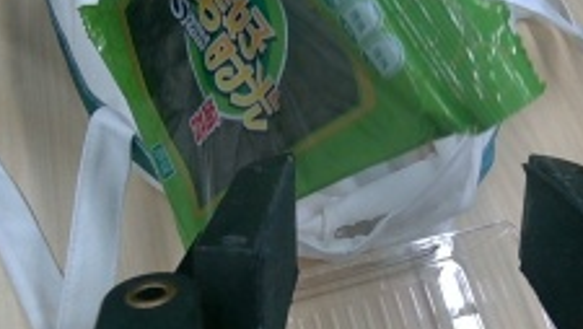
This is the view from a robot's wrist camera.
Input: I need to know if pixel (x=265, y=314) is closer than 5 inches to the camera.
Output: Yes
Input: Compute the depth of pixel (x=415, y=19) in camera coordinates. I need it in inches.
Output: 4.7
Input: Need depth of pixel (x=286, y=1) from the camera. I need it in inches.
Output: 5.6
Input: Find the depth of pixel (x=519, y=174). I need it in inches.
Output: 15.0
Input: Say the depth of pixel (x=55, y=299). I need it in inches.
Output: 12.9
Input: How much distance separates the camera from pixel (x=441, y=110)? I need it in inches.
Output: 4.6
